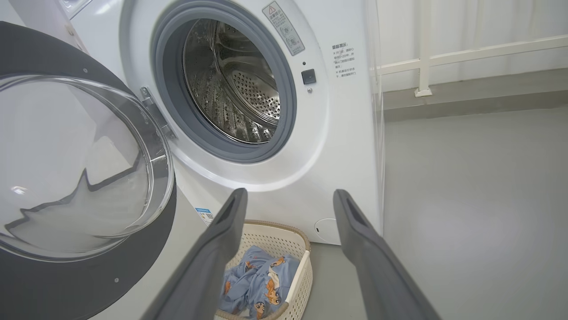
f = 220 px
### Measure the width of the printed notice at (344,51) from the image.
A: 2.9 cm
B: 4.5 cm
A

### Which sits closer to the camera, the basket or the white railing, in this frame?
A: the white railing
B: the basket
B

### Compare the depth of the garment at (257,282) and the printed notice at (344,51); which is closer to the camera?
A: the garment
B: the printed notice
B

